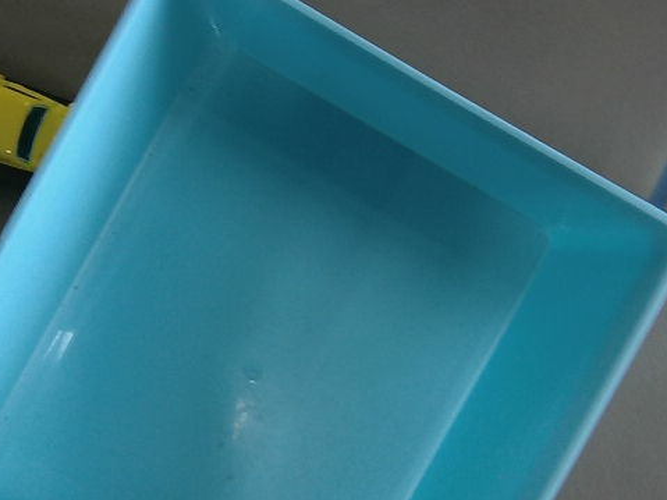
further back: the spot at pixel (577, 36) or the spot at pixel (16, 159): The spot at pixel (577, 36)
the spot at pixel (60, 67) observed depth: 34cm
foreground pick, the spot at pixel (650, 336) vs the spot at pixel (291, 9): The spot at pixel (291, 9)
the spot at pixel (588, 454) z distance from camera: 38cm
the spot at pixel (210, 92) distance from viewpoint: 35cm
